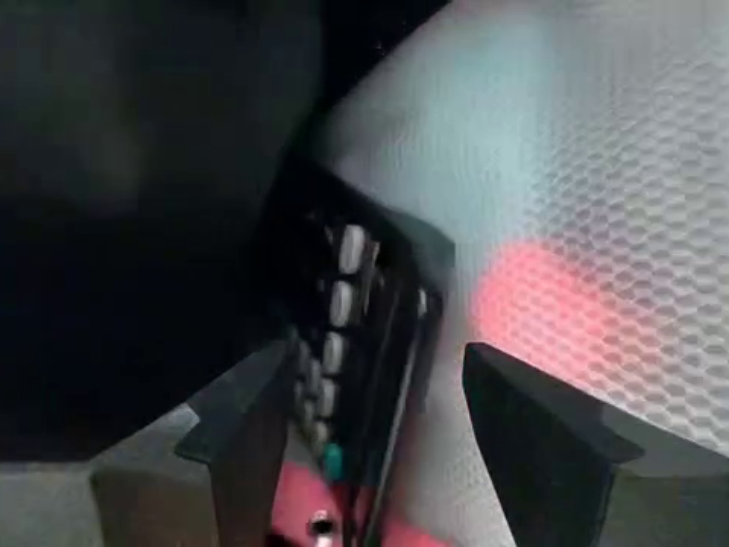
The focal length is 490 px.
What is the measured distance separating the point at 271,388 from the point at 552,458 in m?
0.04

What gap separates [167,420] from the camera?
67 millimetres

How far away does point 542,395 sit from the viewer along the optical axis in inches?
3.07

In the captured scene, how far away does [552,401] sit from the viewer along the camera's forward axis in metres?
0.08

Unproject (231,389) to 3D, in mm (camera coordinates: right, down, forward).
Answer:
(-21, 19, 78)

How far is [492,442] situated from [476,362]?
0.01 m

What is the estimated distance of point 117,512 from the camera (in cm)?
3.6

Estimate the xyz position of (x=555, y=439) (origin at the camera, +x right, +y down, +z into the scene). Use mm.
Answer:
(27, 24, 72)

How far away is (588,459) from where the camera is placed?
6.4cm

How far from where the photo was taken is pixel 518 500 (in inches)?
3.26

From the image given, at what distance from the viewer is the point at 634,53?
0.13 meters

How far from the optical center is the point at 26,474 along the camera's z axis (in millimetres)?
33

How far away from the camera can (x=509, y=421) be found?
85 millimetres

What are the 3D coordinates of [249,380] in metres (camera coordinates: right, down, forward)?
(-0.019, 0.018, 0.082)
